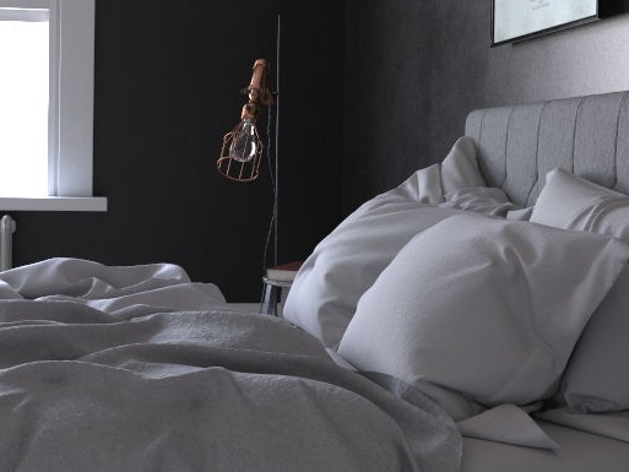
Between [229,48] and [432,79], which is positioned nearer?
[432,79]

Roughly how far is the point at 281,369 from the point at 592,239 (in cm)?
68

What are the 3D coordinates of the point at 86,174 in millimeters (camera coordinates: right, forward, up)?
(-1205, 5669, 323)

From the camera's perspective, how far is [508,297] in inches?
88.9

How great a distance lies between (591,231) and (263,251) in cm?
376

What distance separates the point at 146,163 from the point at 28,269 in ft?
9.09

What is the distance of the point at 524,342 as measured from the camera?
2.23 metres

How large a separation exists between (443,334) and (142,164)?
152 inches

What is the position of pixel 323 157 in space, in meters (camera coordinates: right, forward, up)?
(0.05, 6.08, 0.44)

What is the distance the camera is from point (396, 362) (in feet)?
7.47

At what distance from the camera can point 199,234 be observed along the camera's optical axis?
19.5ft

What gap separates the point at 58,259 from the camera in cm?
314

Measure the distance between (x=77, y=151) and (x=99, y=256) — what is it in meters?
0.60

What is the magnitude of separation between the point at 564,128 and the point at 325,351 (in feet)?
3.32

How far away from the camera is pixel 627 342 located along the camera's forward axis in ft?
7.35

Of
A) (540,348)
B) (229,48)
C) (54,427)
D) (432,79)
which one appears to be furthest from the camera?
(229,48)

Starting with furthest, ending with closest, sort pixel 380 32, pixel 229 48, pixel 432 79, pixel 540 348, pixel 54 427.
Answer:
pixel 229 48, pixel 380 32, pixel 432 79, pixel 540 348, pixel 54 427

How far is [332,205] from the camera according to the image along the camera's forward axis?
6110 millimetres

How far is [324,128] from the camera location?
6.07m

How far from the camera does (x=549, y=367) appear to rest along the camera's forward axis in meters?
2.22

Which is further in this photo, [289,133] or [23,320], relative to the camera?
[289,133]

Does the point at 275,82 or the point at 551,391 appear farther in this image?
the point at 275,82

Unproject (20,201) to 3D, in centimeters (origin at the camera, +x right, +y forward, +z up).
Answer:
(-150, 545, 17)
